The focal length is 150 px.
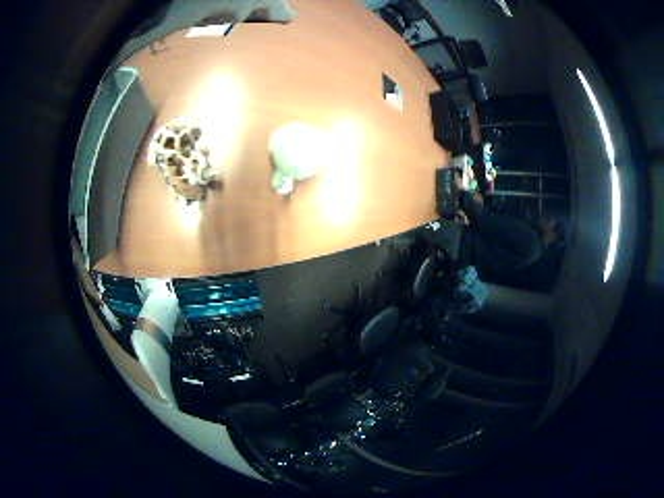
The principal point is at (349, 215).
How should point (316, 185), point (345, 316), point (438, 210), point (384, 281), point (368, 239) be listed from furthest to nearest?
1. point (384, 281)
2. point (345, 316)
3. point (438, 210)
4. point (368, 239)
5. point (316, 185)

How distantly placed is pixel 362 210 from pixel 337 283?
3.877 feet

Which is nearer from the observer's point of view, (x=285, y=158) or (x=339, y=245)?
(x=285, y=158)

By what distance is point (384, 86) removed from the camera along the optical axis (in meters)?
0.581

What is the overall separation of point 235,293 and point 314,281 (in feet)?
3.475

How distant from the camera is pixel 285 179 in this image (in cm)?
31.9

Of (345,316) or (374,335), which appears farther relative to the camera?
(345,316)

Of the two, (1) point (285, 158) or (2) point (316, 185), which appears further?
(2) point (316, 185)

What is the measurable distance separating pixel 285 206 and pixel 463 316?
2428 millimetres

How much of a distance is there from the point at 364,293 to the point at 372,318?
0.677 metres

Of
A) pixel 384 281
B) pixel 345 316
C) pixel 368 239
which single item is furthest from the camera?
pixel 384 281

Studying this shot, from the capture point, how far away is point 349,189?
19.82 inches

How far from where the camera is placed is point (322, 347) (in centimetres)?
139.8

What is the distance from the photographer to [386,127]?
609mm

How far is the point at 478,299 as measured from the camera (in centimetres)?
127.0

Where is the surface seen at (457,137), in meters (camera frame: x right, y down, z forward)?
(0.959, -0.648, 1.101)

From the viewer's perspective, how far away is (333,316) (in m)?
1.454

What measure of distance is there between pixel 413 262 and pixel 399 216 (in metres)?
1.918

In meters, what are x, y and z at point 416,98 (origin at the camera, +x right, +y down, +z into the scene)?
(0.425, -0.715, 0.789)

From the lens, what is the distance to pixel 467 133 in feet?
7.832

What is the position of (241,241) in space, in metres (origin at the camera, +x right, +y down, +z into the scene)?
(-0.248, 0.071, 0.307)

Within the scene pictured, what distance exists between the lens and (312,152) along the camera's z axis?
0.312 m

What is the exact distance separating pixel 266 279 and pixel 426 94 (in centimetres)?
184.8
